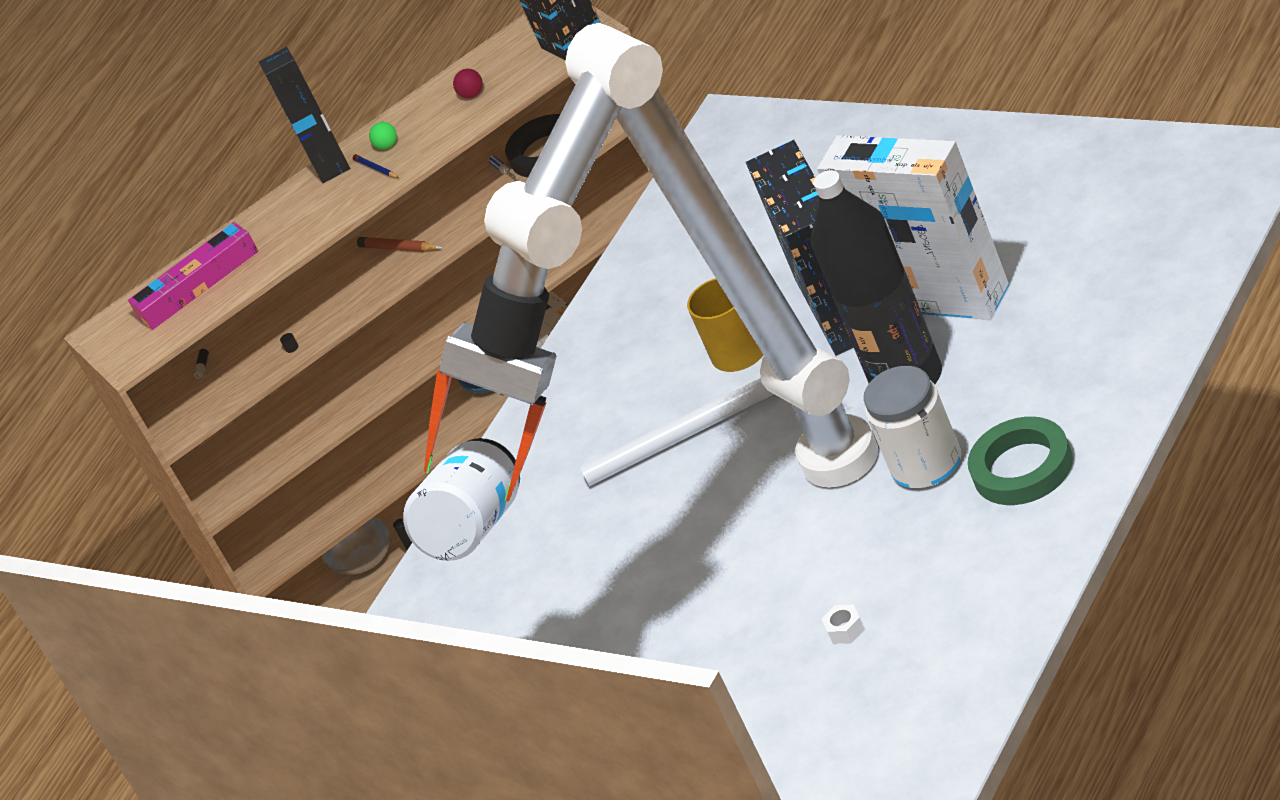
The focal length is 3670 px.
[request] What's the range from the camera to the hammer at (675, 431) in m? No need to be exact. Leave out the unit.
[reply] 4.3
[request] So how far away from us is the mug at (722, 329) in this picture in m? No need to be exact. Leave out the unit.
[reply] 4.4
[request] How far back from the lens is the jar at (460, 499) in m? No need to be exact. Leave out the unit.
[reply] 3.8
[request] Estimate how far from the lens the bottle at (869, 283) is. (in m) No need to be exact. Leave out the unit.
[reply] 4.2
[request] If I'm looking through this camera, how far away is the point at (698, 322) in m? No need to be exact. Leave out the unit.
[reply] 4.4
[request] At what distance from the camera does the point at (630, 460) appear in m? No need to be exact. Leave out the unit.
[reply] 4.3
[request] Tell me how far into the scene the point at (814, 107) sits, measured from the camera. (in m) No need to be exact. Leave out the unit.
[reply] 4.7
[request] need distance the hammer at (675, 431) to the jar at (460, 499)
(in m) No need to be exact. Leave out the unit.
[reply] 0.6
